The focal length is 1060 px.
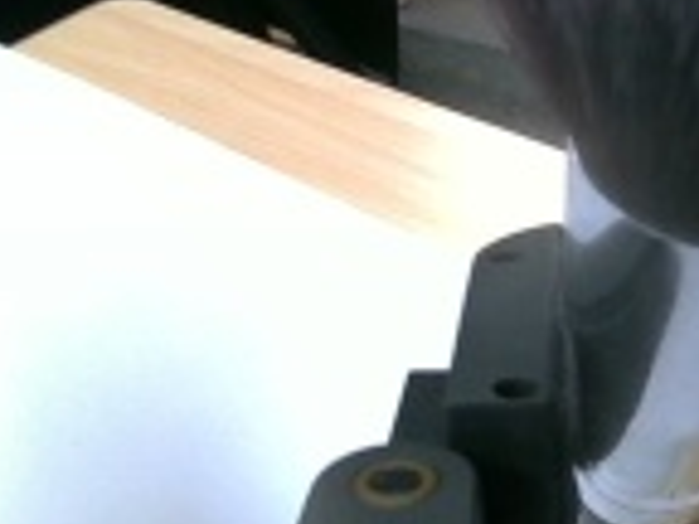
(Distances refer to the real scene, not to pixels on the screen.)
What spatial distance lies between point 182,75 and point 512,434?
559mm

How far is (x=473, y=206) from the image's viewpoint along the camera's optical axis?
477mm

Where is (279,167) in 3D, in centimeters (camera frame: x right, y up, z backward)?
(-3.1, 4.6, -53.1)

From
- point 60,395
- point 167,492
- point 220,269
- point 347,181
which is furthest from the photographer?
point 347,181

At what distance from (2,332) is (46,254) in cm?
4.5

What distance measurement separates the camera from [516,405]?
0.249 ft

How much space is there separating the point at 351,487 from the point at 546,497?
0.048ft

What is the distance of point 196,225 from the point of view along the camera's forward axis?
46.9 centimetres

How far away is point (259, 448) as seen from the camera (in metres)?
0.369

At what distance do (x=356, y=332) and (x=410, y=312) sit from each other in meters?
0.021

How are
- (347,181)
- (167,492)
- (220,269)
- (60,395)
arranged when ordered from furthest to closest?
(347,181) > (220,269) > (60,395) > (167,492)

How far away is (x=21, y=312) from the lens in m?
0.447

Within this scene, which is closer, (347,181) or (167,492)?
(167,492)

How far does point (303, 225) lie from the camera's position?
0.457m

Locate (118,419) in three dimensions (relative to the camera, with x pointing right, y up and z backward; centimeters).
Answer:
(-7.7, -5.5, -39.3)

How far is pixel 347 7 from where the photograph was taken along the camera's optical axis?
1.475 m

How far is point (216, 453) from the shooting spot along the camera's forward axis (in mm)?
372

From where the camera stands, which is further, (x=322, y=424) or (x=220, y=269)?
(x=220, y=269)

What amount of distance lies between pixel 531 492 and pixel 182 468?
1.002 ft

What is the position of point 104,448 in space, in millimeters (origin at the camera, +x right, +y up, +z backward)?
(-80, -64, -384)

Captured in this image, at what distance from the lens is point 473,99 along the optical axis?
177.8 centimetres

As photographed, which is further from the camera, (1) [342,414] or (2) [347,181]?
(2) [347,181]

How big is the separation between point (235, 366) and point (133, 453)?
0.153 feet
